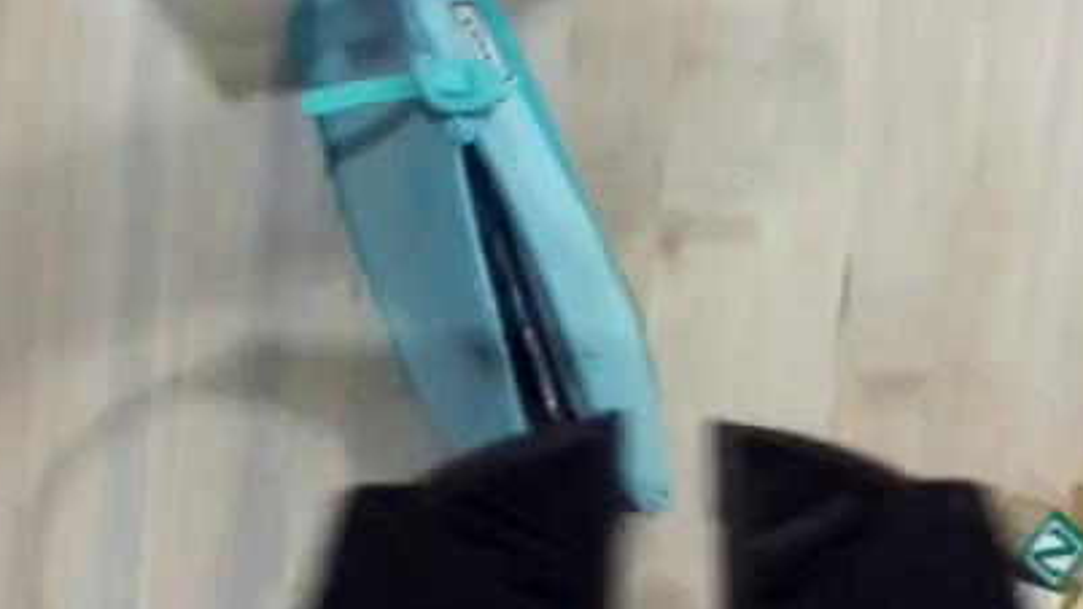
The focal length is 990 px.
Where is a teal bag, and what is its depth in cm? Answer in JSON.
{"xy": [499, 295], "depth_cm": 32.1}
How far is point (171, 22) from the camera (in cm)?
36.8
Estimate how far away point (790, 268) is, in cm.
44.1
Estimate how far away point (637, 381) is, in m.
0.356
